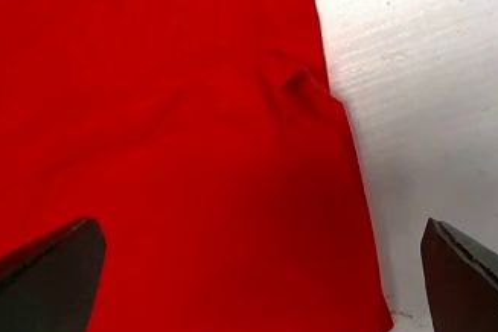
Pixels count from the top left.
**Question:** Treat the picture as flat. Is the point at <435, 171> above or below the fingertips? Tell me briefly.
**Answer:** The point at <435, 171> appears above the fingertips in the picture.

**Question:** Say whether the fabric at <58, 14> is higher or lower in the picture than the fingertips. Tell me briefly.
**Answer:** In the picture, the fabric at <58, 14> appears higher than the fingertips.

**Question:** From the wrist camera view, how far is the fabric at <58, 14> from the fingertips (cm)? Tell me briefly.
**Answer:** The gap from the gripper tips to the fabric at <58, 14> is around 15.2 centimetres.

